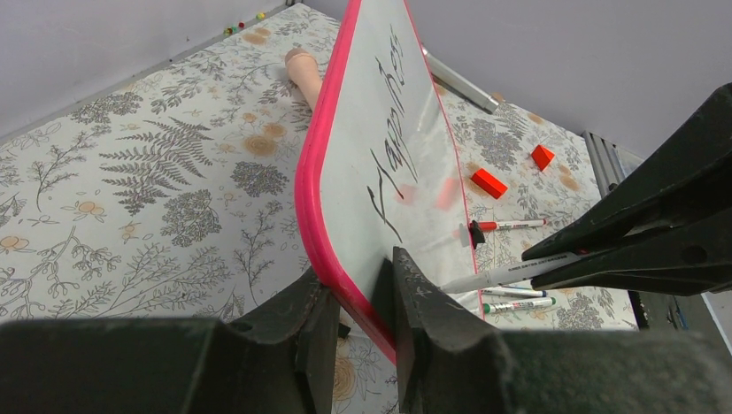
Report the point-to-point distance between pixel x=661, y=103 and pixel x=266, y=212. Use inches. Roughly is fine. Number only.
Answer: 34
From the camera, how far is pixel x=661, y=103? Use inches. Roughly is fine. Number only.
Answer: 31
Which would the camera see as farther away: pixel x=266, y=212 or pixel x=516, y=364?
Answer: pixel x=266, y=212
